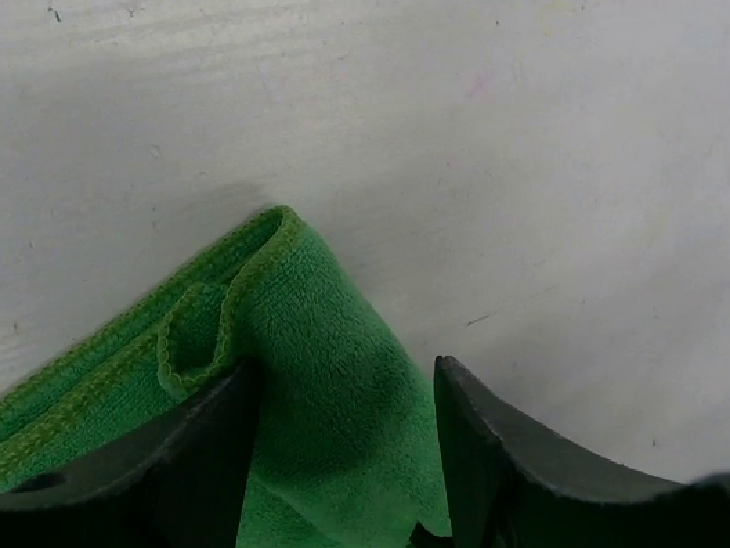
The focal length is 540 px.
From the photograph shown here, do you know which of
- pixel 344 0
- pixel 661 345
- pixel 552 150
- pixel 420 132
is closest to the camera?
pixel 344 0

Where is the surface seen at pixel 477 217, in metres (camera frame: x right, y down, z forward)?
(0.040, -0.020, 0.189)

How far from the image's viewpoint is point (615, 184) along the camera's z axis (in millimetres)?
211

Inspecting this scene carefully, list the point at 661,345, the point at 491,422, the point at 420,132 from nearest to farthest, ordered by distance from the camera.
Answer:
the point at 491,422, the point at 420,132, the point at 661,345

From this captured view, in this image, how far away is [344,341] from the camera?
0.486ft

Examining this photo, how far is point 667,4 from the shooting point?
196 mm

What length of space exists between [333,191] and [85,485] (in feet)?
0.372

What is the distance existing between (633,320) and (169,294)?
196mm

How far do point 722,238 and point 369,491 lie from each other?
0.204 metres

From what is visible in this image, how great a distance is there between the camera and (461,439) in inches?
4.18

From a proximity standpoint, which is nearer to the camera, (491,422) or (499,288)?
(491,422)

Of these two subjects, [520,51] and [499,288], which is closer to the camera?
[520,51]

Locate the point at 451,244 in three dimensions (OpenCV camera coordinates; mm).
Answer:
(30, -10, 188)

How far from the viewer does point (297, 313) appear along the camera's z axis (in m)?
0.141

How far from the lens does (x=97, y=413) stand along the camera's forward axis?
0.146 metres

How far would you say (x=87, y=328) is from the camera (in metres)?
0.149

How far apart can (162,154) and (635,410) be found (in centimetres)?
23.7

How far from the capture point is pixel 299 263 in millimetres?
140

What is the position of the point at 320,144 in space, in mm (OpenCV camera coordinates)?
(-13, -38, 160)

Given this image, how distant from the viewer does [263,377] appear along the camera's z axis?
0.472 ft

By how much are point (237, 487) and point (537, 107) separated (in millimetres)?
153

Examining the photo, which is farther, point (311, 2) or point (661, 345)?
point (661, 345)

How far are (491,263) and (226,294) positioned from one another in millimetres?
101
